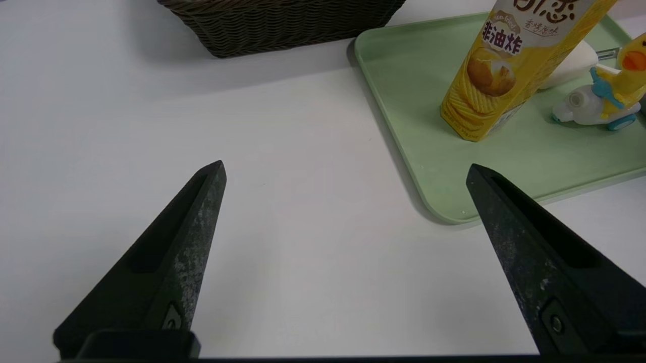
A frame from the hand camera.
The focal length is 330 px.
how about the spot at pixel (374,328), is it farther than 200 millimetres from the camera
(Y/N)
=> Y
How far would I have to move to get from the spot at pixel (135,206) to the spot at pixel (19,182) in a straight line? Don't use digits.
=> One hundred fifteen millimetres
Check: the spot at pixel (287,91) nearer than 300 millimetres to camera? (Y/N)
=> N
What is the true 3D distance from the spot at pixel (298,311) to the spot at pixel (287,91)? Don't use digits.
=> Two hundred forty millimetres
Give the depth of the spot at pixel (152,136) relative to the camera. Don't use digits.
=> Three hundred thirty-eight millimetres
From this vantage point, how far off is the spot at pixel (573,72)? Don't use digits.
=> Three hundred eighty-nine millimetres
